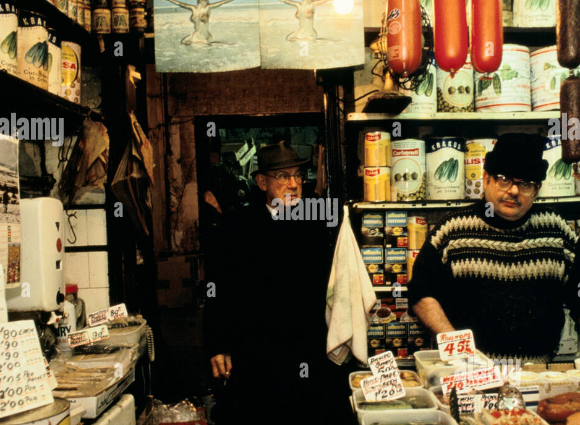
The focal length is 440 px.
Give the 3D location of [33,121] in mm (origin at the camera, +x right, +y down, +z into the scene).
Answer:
(-1648, -580, 2929)

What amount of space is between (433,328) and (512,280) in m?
0.55

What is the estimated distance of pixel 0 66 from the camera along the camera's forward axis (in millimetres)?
2260

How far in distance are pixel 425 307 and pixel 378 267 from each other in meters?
0.63

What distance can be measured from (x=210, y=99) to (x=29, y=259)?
261cm

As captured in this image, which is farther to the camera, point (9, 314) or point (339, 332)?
point (339, 332)

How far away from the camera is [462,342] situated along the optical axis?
1.97m

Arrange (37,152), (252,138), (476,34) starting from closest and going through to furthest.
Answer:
(476,34)
(37,152)
(252,138)

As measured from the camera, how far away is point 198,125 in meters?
4.56

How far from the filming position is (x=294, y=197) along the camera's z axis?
2936mm

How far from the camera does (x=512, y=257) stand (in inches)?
97.9

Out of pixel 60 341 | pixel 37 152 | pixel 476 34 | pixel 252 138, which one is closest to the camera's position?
pixel 476 34

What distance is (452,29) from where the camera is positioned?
2.16 meters

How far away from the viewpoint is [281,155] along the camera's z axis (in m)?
2.90

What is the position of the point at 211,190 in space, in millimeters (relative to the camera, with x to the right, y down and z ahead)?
(-867, -238, 4972)

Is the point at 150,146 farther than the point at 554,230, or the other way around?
the point at 150,146

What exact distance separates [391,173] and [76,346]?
2337 mm

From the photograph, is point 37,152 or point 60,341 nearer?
point 60,341

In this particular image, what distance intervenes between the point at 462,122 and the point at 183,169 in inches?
105

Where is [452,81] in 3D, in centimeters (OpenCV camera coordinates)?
(114, -91, 310)

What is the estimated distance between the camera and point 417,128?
3593 millimetres

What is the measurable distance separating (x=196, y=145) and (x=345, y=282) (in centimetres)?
242

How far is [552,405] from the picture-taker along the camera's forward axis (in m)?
1.66
